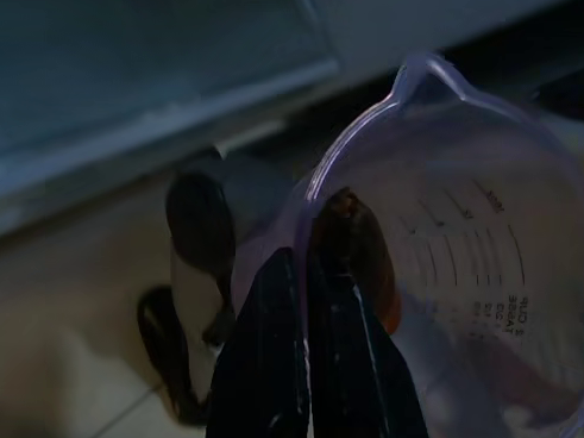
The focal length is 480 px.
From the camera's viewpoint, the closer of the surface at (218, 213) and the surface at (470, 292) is the surface at (470, 292).
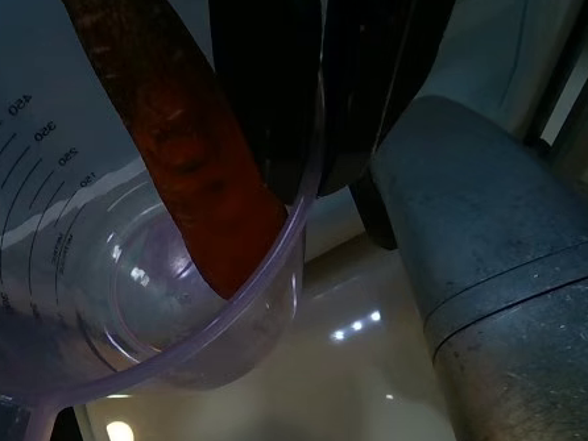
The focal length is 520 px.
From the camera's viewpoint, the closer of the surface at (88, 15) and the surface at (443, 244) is the surface at (88, 15).
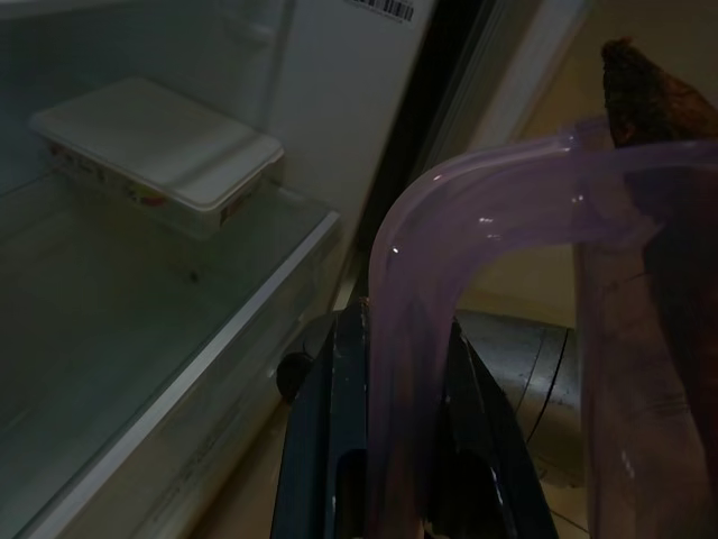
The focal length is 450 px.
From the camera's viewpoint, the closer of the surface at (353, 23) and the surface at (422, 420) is the surface at (422, 420).
